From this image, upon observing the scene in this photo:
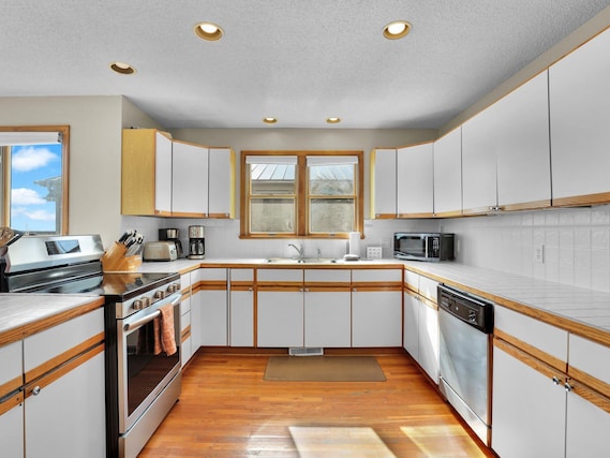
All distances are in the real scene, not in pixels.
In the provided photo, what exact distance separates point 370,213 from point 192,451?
8.95 ft

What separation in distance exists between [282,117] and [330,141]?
68 centimetres

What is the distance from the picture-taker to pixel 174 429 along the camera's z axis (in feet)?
6.38

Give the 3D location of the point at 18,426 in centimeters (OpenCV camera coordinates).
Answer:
(-98, 68, 109)

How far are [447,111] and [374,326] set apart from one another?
88.5 inches

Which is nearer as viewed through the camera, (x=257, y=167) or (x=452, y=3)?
(x=452, y=3)

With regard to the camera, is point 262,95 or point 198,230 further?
point 198,230

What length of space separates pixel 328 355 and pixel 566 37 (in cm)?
299

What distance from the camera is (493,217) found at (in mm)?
2635

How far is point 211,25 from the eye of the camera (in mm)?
1840

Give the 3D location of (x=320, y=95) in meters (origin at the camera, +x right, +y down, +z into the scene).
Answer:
(0.13, -1.18, 2.80)

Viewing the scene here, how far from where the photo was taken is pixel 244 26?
1.85 metres

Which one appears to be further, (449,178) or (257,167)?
(257,167)

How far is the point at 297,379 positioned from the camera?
2.60 meters

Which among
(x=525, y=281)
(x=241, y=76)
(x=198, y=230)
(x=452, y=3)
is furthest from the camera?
(x=198, y=230)

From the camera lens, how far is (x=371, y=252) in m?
3.61

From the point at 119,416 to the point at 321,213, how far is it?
270 cm

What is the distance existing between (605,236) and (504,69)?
4.54ft

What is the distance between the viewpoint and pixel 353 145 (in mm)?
3722

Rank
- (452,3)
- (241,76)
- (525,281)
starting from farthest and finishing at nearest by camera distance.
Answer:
1. (241,76)
2. (525,281)
3. (452,3)

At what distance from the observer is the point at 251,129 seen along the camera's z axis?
371cm

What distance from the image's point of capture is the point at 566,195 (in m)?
1.53

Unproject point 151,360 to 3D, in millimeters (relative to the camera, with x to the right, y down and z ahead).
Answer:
(-898, 772, 1849)
